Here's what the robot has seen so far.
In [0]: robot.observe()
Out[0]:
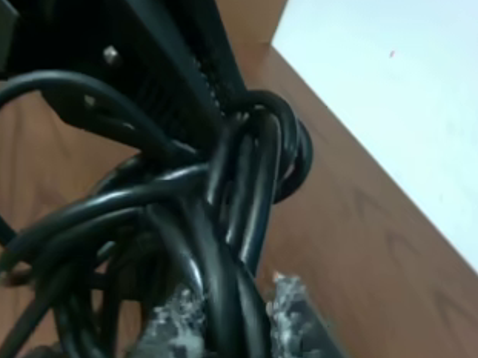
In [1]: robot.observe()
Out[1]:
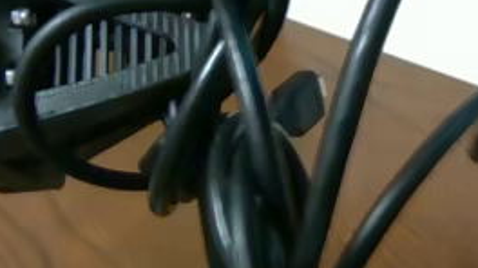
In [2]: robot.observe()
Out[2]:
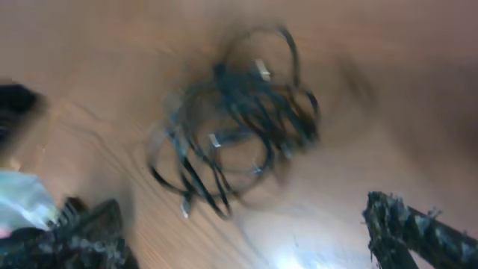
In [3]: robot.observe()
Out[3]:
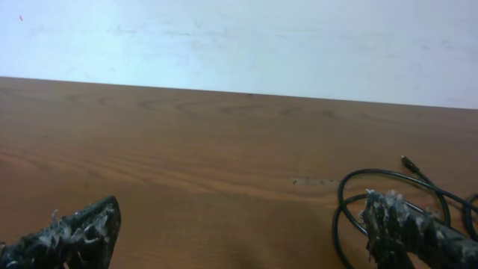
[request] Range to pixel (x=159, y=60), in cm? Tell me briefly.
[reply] Pixel (x=159, y=60) sits 61.1 centimetres from the camera.
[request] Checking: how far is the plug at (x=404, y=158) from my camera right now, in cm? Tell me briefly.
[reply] The plug at (x=404, y=158) is at a depth of 37.8 centimetres.
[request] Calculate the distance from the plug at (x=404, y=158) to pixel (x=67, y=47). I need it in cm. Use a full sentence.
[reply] The distance from the plug at (x=404, y=158) to pixel (x=67, y=47) is 80.6 centimetres.
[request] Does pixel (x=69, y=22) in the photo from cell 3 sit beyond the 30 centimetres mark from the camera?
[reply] Yes.
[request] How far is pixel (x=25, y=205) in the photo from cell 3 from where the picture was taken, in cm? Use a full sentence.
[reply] Measured from the camera, pixel (x=25, y=205) in the photo from cell 3 is 30.9 centimetres away.
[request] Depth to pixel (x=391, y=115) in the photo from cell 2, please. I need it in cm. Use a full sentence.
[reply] From the lens, pixel (x=391, y=115) in the photo from cell 2 is about 24.1 centimetres away.
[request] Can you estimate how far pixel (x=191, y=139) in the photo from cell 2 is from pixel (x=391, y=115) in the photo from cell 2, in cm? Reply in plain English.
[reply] Straight-line distance, pixel (x=391, y=115) in the photo from cell 2 to pixel (x=191, y=139) in the photo from cell 2: 27.9 centimetres.
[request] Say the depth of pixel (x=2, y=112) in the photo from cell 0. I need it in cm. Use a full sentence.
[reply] Pixel (x=2, y=112) in the photo from cell 0 lies at roughly 68.1 centimetres from the camera.
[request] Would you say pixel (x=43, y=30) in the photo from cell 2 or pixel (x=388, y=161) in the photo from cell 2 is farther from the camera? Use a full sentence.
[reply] Of pixel (x=43, y=30) in the photo from cell 2 and pixel (x=388, y=161) in the photo from cell 2, the more distant from the viewpoint is pixel (x=43, y=30) in the photo from cell 2.
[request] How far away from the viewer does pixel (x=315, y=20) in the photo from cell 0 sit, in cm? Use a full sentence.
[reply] The camera's distance to pixel (x=315, y=20) in the photo from cell 0 comes out to 104.5 centimetres.
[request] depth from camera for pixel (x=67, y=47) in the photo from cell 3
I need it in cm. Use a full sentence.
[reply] From the lens, pixel (x=67, y=47) in the photo from cell 3 is about 63.8 centimetres away.
